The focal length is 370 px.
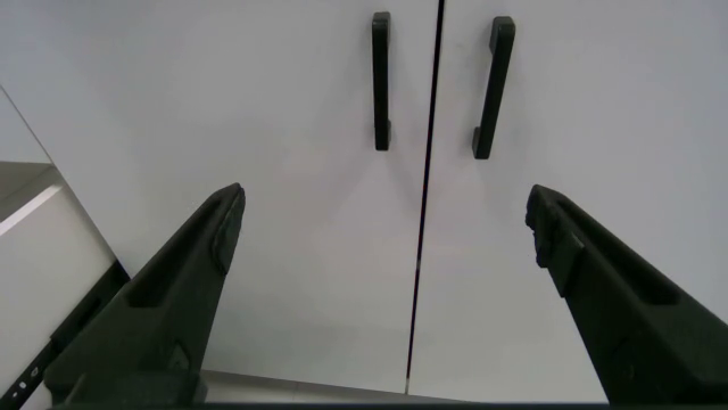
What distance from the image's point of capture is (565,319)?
42.8 cm

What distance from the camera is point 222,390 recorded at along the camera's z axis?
25.91 inches
